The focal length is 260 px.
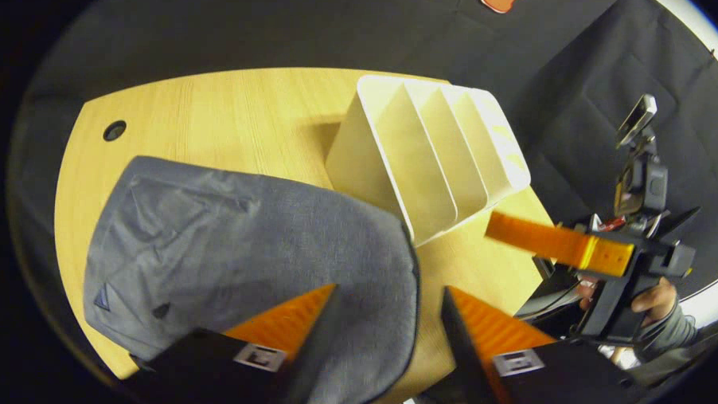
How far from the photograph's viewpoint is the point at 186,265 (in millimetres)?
261

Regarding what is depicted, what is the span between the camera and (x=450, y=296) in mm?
129

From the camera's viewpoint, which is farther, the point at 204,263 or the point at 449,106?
the point at 449,106

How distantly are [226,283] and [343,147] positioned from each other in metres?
0.27

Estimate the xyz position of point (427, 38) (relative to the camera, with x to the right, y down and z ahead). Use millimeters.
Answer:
(177, -519, 558)

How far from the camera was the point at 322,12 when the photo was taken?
39.2 cm

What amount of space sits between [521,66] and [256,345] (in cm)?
119.9

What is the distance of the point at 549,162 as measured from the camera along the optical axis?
3.083ft

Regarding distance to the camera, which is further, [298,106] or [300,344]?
[298,106]

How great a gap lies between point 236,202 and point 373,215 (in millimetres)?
188

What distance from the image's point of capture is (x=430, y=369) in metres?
0.33

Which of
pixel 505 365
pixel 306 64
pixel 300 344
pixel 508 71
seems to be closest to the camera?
pixel 505 365

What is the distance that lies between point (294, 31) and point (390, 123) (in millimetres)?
340

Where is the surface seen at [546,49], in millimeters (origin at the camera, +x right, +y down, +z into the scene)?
(746, -712, 649)

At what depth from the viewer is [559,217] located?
1011 millimetres

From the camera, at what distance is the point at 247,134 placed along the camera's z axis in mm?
426

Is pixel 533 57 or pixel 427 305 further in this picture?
pixel 533 57

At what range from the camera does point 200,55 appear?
37.5 cm

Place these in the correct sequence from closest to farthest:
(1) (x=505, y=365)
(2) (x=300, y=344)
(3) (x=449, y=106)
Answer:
(1) (x=505, y=365) → (2) (x=300, y=344) → (3) (x=449, y=106)

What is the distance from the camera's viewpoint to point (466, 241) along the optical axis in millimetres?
489

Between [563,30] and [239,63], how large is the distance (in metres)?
1.14

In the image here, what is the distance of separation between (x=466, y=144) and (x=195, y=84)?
0.58 m

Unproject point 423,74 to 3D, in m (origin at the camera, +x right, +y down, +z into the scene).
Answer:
(0.208, -0.489, 0.742)
